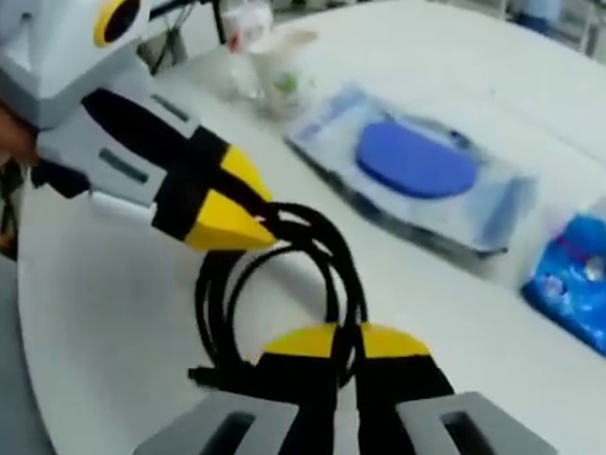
What's the depth to the spot at (487, 395)?
0.122 m
the spot at (335, 144) further from lens than the spot at (519, 200)
yep
Seen from the camera, which is farther off, the spot at (329, 140) or the spot at (426, 216)?
the spot at (329, 140)
What is the distance between the camera and the spot at (93, 254)?
0.223 m
Along the viewing direction, how far away is the spot at (149, 377)?
0.156 m
